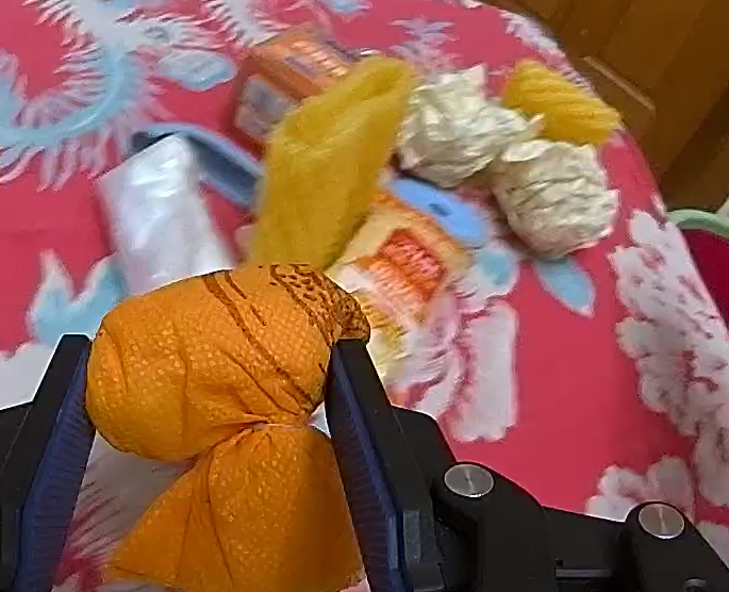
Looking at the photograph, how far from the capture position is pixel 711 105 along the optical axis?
1.42 metres

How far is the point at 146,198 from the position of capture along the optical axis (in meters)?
0.20

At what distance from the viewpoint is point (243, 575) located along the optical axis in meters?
0.11

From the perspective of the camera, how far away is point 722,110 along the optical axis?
1.37m

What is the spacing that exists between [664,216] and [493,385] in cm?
21.5

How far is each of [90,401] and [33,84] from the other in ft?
0.67

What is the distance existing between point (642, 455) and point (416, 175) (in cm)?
16.4

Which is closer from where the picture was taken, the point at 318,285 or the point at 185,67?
the point at 318,285

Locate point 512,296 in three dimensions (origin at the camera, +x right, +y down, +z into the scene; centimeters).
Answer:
(6.5, 0.2, 28.4)

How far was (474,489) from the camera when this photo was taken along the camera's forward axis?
0.08 metres

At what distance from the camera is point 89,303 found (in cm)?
19.9

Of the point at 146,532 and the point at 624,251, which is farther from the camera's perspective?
the point at 624,251

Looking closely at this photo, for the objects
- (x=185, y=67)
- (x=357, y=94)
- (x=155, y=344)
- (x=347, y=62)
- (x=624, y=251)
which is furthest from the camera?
(x=624, y=251)

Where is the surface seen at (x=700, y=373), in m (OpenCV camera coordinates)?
(0.175, 0.045, 0.308)

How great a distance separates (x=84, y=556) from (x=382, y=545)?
0.11m

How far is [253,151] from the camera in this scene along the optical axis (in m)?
0.27

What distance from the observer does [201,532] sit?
0.349 ft
